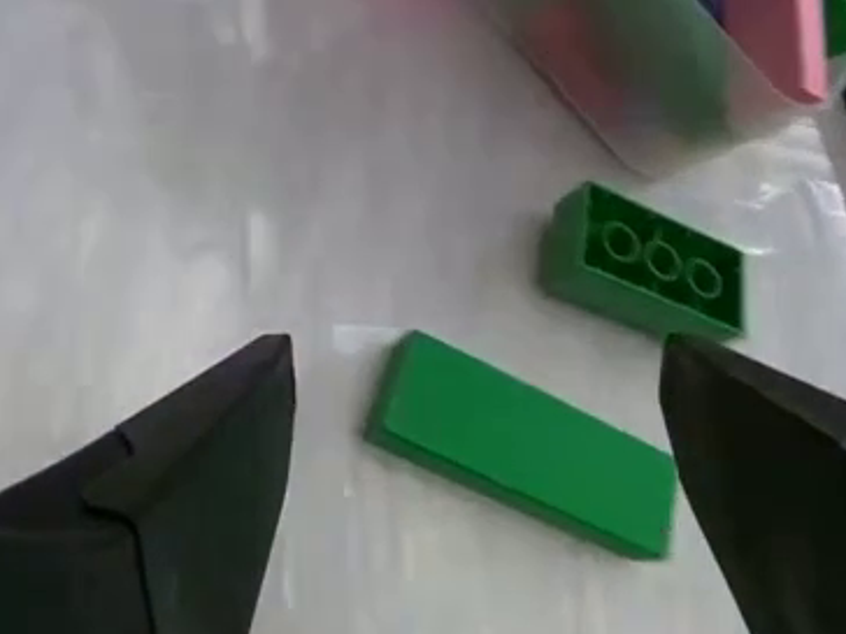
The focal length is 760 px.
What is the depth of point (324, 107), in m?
0.240
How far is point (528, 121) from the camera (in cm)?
27.2
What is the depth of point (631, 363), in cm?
24.8
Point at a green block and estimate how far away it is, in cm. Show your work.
Pixel: (463, 419)
Edges: (382, 380), (671, 521)
Size in the image = √((671 - 382)² + (521 - 380)²) = 322 px
Physical size ≈ 9.2 cm
Distance from the camera = focal length · physical size / size in the image = 760 · 9.2 / 322 = 21.7 cm
